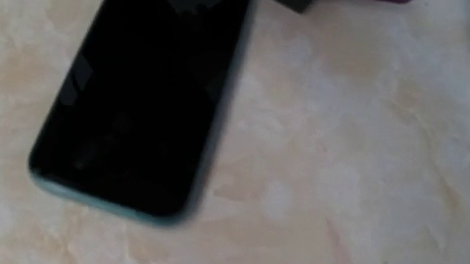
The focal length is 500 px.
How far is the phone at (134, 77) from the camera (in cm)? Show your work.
Physical size ≈ 7.4 cm
Opposite edges: (75, 57), (224, 107)
Size in the image = √((224 - 75)² + (107 - 57)²) = 157 px
Depth = focal length × physical size / size in the image = 500 × 7.4 / 157 = 23.6 cm
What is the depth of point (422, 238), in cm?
20.4
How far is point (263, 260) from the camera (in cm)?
19.8
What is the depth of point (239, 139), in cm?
22.1
